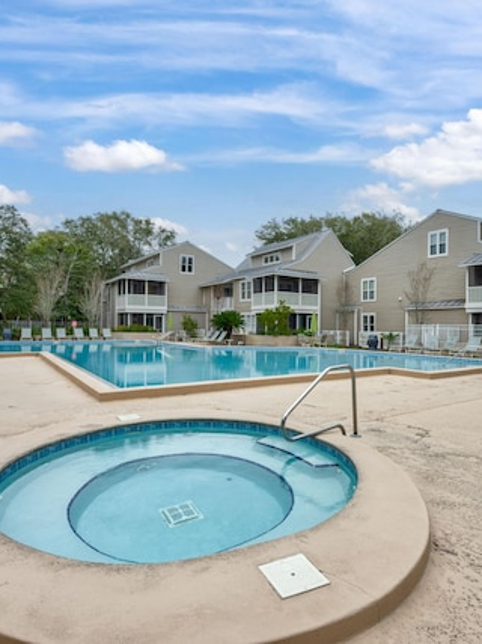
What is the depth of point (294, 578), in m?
2.250
